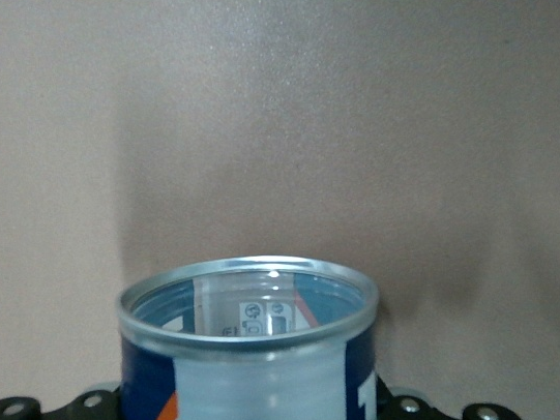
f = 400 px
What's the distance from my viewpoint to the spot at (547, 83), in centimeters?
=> 13.3 cm
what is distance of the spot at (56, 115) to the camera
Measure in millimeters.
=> 158 mm
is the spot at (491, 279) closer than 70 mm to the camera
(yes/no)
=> no
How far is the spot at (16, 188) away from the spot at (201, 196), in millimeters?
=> 78 mm
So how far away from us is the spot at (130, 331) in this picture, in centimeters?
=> 9.1 cm
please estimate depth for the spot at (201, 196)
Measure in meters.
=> 0.154 m
